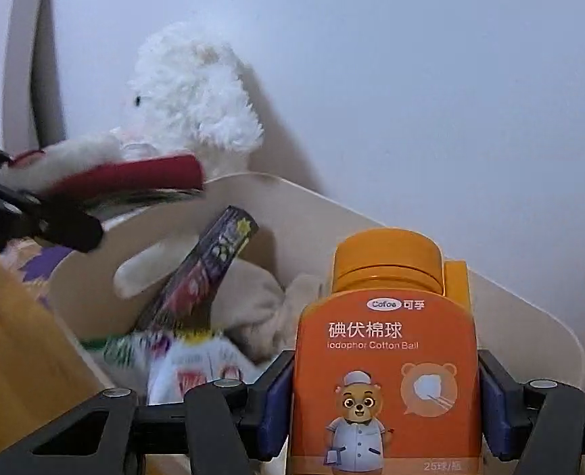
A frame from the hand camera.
Less than 10 centimetres between the lens and pixel <115, 152>? Reply YES or NO. NO
Now find how far pixel <115, 152> is from pixel <479, 137>. 23.9 centimetres
Which is nearest the camera out of pixel <213, 38> and pixel <157, 389>? pixel <157, 389>
How far is pixel <400, 433> away from pixel <375, 171>? 31.6 centimetres
Which of pixel <11, 87> and pixel <375, 171> is at the greater distance from the camera? pixel <11, 87>
What's the distance to pixel <479, 137> from the camera position? 33.0 centimetres
